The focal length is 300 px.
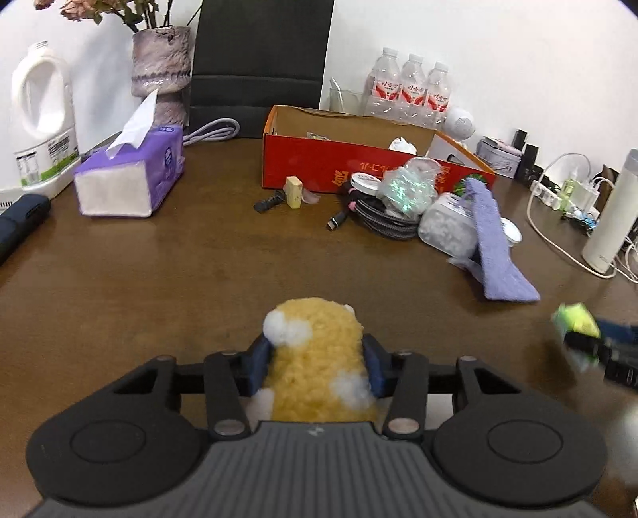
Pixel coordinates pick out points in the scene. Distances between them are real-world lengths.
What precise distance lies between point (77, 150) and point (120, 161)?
22.4 cm

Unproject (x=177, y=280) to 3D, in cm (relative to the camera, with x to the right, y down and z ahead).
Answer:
(-11.4, 1.1, 22.2)

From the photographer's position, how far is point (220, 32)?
398 mm

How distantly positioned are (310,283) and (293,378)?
132 millimetres

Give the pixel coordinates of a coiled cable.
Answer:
(379, 219)

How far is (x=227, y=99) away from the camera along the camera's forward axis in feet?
1.584

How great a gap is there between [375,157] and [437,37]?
1.552ft

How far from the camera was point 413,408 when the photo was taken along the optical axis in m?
0.067

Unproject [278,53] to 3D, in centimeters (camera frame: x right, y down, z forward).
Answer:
(-7.2, -39.1, 44.1)

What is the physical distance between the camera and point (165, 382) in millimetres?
75

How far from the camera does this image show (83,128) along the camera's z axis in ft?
1.821

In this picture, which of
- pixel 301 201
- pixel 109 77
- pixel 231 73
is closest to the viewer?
pixel 301 201

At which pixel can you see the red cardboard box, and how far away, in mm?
(359,167), 347 mm

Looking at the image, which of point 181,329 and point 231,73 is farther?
point 231,73

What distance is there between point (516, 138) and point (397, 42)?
1.389 feet

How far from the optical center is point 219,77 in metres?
0.454

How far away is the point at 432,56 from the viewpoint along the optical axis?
0.526m

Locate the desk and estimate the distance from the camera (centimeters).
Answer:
(159, 271), 22.6 centimeters

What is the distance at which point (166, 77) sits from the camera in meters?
0.436

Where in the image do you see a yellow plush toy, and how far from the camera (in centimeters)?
(316, 358), 11.8 centimeters

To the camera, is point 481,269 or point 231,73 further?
point 231,73
